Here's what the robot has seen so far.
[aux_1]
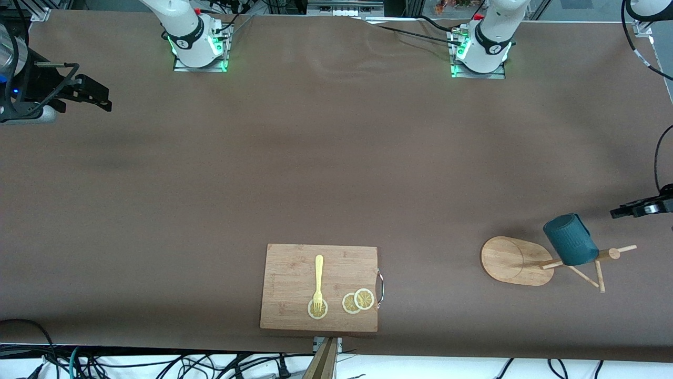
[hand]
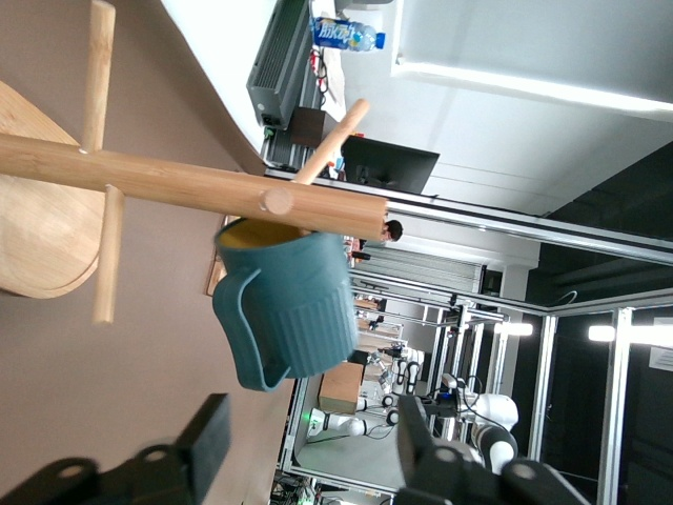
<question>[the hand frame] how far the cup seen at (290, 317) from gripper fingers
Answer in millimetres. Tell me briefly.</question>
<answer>About 63 millimeters.</answer>
